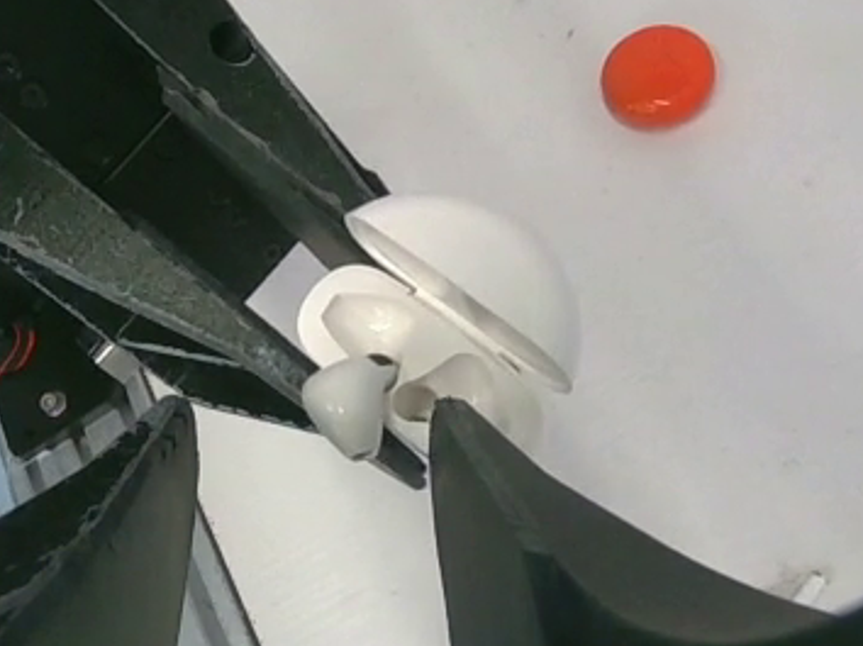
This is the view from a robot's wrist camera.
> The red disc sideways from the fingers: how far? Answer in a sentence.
In the left-right direction, the red disc is displaced from the claw by 15.0 centimetres right.
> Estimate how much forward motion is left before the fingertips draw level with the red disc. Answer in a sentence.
In the pointing direction, the distance still to close between the jaws and the red disc is 26.6 centimetres.
